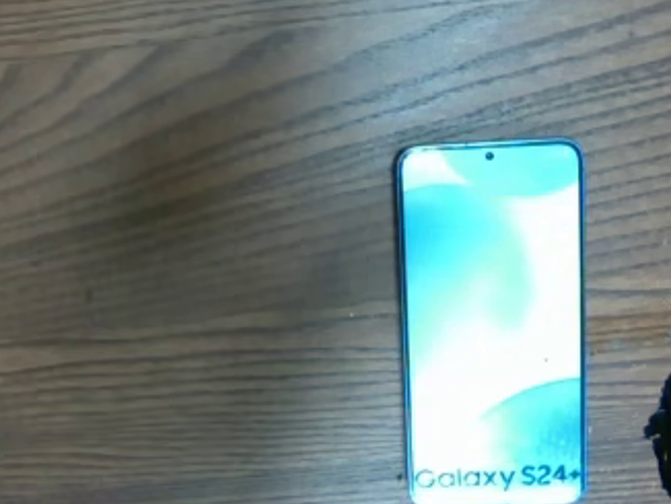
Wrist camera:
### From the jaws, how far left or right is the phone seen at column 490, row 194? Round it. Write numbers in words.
right eight centimetres

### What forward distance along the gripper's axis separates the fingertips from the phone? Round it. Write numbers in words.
seventeen centimetres

